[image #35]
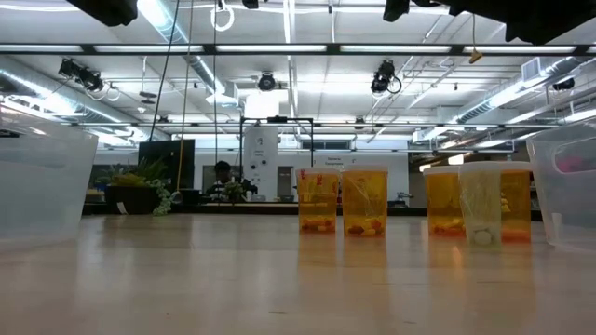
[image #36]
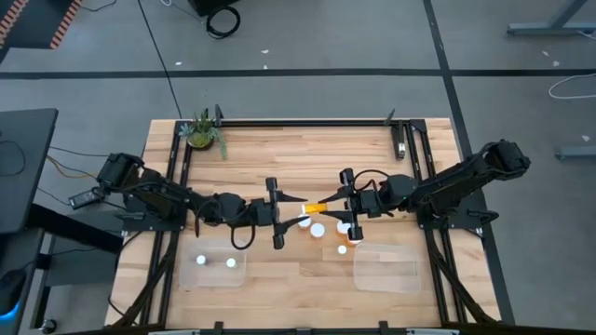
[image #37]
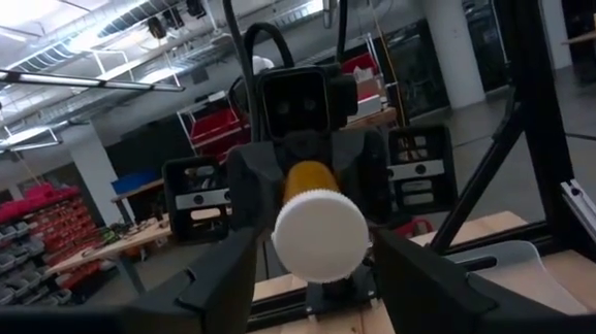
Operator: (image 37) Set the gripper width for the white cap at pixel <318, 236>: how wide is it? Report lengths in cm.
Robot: ~2.5 cm
